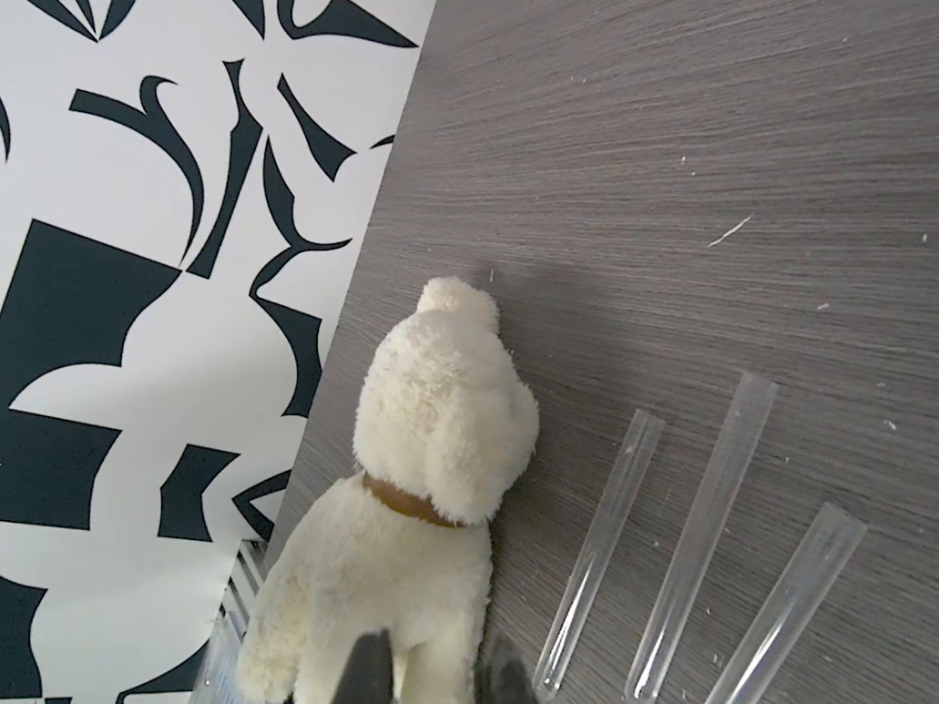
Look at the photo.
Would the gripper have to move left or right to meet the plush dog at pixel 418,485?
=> left
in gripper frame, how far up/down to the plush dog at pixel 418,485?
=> down 12.8 centimetres
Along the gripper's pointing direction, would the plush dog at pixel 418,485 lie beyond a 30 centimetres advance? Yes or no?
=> no
